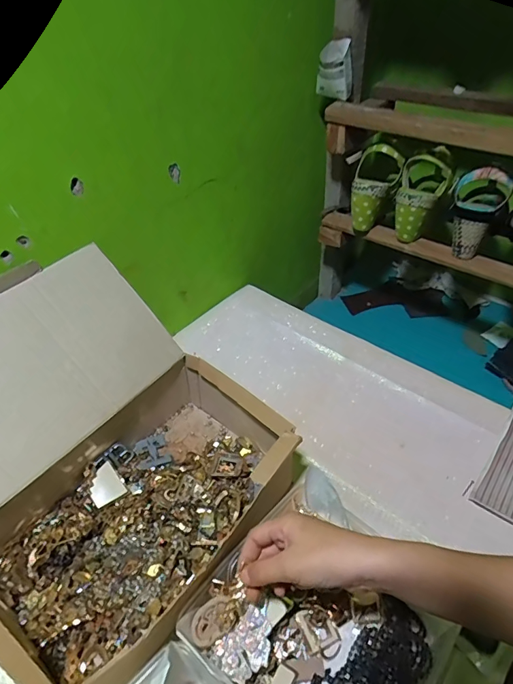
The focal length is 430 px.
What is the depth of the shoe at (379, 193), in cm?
76.3
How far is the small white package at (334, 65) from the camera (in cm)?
73.3
